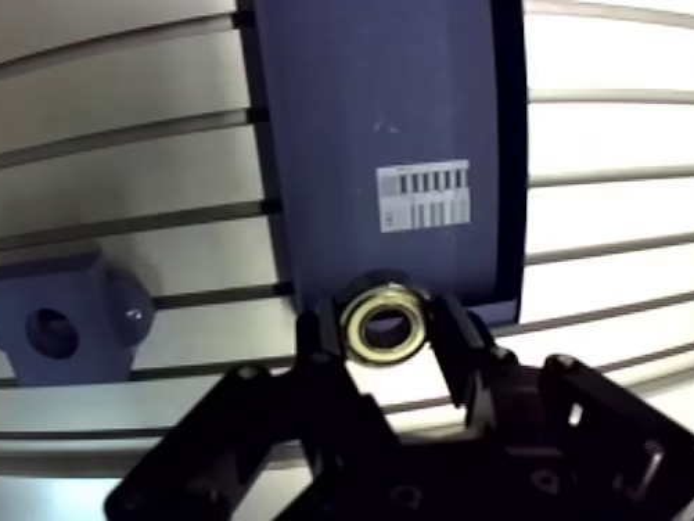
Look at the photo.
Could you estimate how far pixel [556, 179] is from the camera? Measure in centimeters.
29.8 centimeters
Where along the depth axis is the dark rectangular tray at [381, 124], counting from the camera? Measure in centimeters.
26.3 centimeters
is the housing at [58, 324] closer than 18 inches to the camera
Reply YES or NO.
YES
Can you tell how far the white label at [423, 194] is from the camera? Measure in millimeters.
281 millimeters
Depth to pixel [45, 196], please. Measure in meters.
0.259 meters
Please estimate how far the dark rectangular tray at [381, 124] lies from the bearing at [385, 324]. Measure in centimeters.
12.2 centimeters
